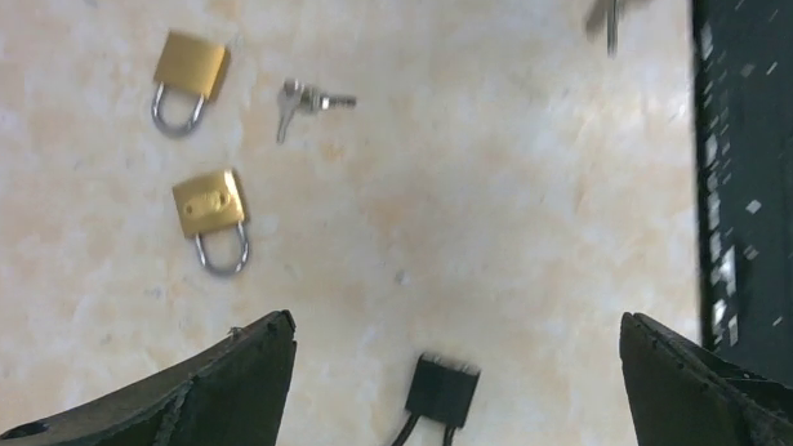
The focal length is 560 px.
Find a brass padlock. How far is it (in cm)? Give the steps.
Location: (191, 70)
Edge pixels: (169, 136), (200, 39)
Size in the image = sqrt((200 - 169)**2 + (136 - 39)**2) = 102 px
True size ~ 5.9 cm
Depth = focal length * true size / size in the image = 560 * 5.9 / 102 = 32.4 cm
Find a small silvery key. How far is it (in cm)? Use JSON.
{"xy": [301, 96], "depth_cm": 32.5}
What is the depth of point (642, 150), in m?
0.315
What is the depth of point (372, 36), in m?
0.327
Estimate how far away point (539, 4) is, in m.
0.324
